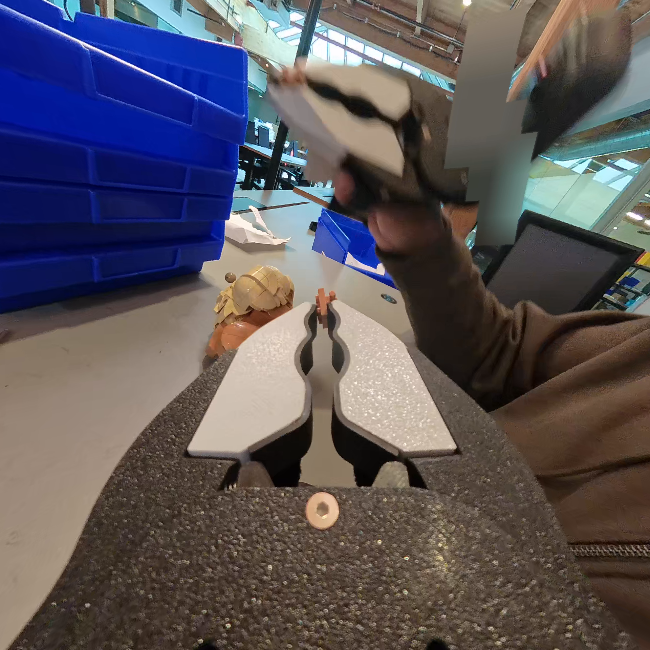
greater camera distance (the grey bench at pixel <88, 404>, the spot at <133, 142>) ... The spot at <133, 142>.
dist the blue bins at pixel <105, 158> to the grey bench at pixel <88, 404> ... 16.5 cm.
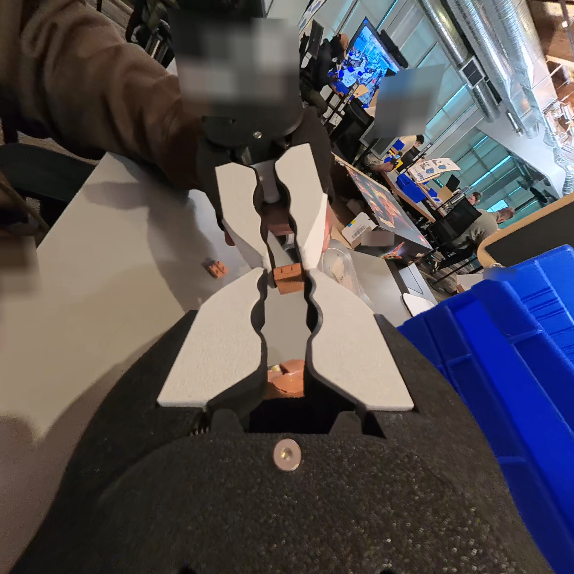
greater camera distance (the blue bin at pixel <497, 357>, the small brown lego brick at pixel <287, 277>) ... The blue bin.
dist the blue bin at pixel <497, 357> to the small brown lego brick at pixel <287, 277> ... 19.5 cm.
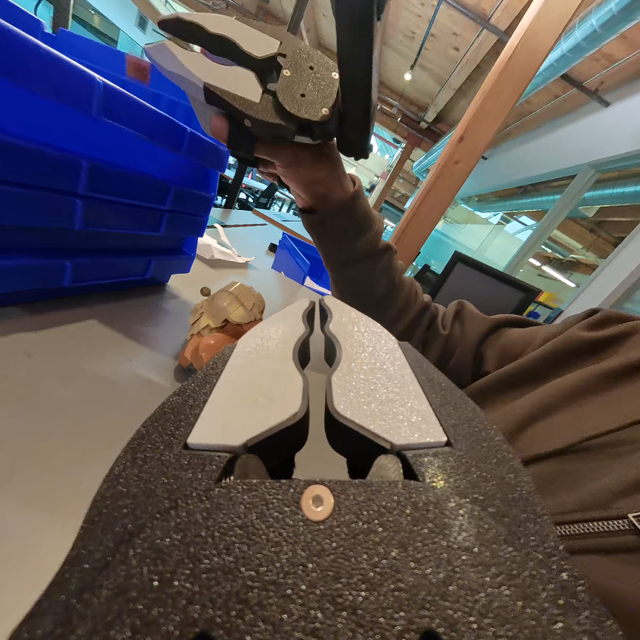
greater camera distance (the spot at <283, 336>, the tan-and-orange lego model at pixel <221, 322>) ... The tan-and-orange lego model at pixel <221, 322>.
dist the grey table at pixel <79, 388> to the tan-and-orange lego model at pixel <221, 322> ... 10.6 cm.
